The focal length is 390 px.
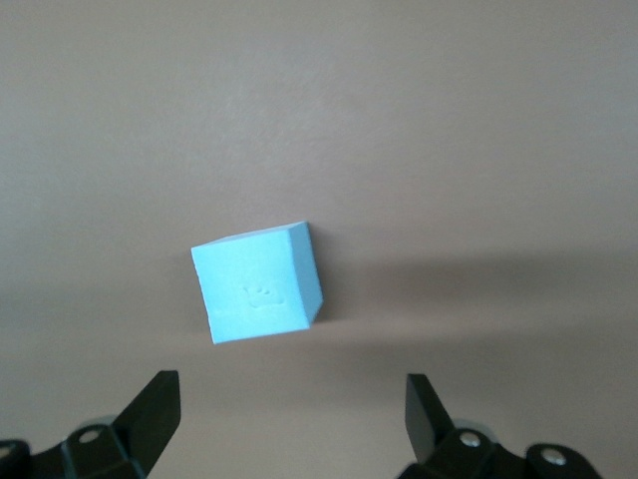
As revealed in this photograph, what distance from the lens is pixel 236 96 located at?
0.906ft

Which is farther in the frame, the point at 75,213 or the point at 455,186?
the point at 75,213

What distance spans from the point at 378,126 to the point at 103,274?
24.2cm

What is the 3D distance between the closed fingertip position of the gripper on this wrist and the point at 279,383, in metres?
0.14

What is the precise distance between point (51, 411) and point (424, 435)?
34.7cm

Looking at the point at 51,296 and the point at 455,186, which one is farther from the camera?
the point at 51,296

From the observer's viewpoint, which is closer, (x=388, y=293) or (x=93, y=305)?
(x=388, y=293)

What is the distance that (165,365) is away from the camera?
308 mm

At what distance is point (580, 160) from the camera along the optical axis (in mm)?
251

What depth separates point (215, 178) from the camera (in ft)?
0.94

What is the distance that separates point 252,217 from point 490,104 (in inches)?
7.15

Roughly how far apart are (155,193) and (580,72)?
0.31 m

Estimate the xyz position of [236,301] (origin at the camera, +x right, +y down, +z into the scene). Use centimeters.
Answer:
(-5.0, 3.6, 22.7)

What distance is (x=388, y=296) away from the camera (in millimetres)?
279

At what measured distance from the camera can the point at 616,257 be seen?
10.04 inches

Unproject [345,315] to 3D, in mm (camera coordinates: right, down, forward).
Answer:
(18, 55, 285)

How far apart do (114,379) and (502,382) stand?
1.000 ft

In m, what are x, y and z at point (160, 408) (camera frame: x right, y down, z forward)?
(-0.056, 0.058, 0.133)

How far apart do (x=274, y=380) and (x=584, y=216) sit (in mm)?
249

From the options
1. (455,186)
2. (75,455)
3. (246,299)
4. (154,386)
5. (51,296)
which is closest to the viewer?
(75,455)

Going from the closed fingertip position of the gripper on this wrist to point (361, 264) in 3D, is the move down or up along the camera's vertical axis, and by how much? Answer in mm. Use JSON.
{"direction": "up", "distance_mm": 43}

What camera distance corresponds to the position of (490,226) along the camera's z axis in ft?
0.86

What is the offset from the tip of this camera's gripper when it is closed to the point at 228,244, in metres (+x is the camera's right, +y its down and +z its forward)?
(-0.043, -0.057, 0.058)

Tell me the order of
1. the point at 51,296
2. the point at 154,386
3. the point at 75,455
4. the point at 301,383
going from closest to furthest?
the point at 75,455 → the point at 154,386 → the point at 301,383 → the point at 51,296

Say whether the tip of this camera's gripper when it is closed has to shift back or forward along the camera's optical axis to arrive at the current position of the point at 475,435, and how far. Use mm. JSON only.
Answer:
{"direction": "back", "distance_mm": 60}

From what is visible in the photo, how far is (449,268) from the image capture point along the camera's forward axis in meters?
0.27

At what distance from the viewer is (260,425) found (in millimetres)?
303
